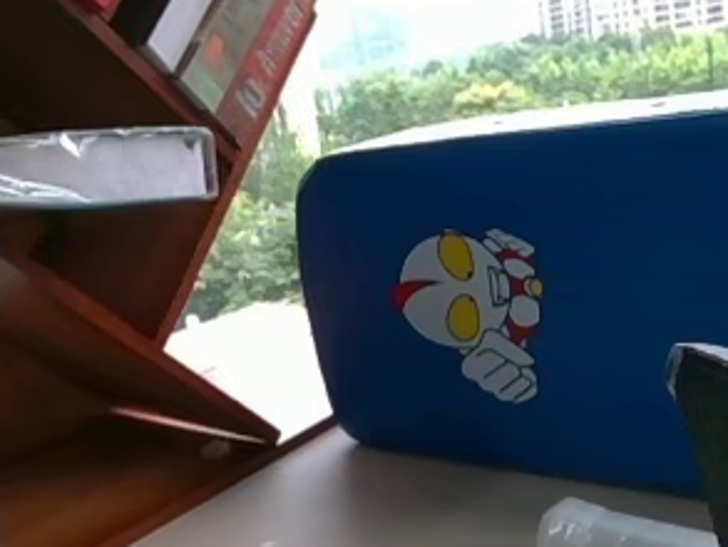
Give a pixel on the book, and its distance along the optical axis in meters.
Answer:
(38, 165), 0.390 meters

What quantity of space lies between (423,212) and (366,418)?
122mm

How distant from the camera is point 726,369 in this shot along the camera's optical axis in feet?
0.32

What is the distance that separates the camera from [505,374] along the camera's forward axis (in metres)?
0.46

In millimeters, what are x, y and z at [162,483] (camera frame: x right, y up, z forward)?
(-106, -110, 506)

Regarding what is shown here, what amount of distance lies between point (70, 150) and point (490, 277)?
192mm

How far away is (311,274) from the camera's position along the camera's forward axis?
0.52 meters

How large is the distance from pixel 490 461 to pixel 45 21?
29.1 cm

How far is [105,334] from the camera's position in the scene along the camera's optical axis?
474mm

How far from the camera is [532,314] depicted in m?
0.44

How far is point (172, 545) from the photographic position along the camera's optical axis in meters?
0.45

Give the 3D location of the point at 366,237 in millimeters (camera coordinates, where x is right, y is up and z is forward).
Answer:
(0, 18, 489)

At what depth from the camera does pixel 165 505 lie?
0.48m

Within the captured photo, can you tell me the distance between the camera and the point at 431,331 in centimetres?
47.8

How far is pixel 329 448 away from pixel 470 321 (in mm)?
124
